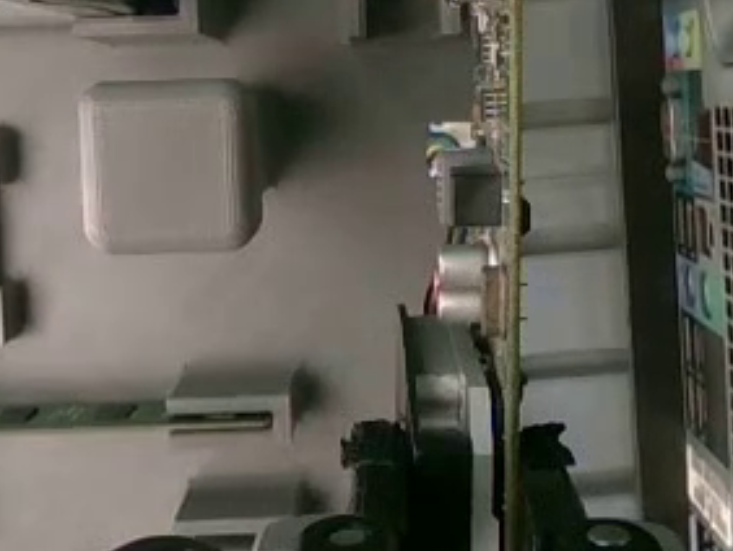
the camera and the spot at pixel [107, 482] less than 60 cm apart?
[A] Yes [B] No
A
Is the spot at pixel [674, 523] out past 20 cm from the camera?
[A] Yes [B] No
A
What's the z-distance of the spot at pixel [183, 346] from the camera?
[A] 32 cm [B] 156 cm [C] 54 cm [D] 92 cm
A
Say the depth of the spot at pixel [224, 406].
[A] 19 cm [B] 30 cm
B
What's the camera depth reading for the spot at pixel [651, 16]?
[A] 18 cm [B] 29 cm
B
